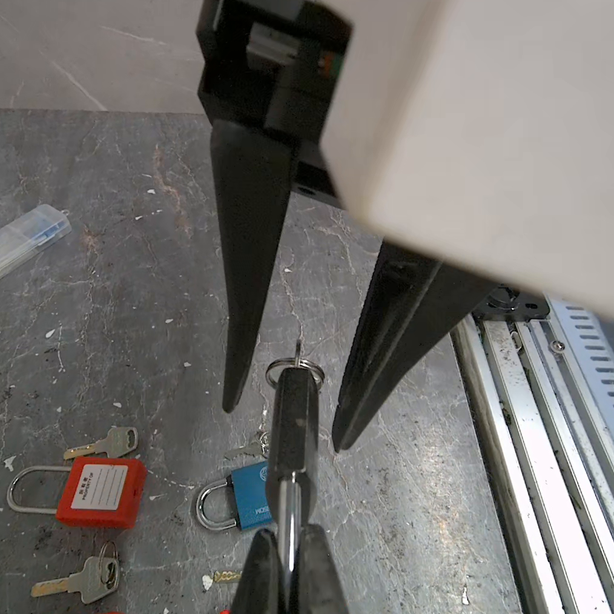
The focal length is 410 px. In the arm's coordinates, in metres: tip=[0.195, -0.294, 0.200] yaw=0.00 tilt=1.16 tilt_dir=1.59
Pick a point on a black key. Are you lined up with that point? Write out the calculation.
Black key: pixel (292, 423)
Spot straight below the gripper: (286, 562)
Offset right in the picture ≈ 0.002 m
Offset up in the picture ≈ 0.025 m
Picture right, in the arm's axes = (cos(yaw), sin(yaw)) = (cos(0.00), sin(0.00)) = (1.000, 0.000)
Picture up, in the arm's axes = (-sin(yaw), cos(yaw)) = (0.000, 1.000)
Move = offset right · picture right + offset up · picture up = 0.002 · (1.000, 0.000) + 0.025 · (0.000, 1.000) = (0.002, 0.025) m
Goal = tip + move = (0.195, -0.294) + (0.002, 0.025) = (0.197, -0.269) m
Distance to move = √(0.002² + 0.025²) = 0.025 m
Lined up (within 0.02 m)? 0.025 ≥ 0.02, so no
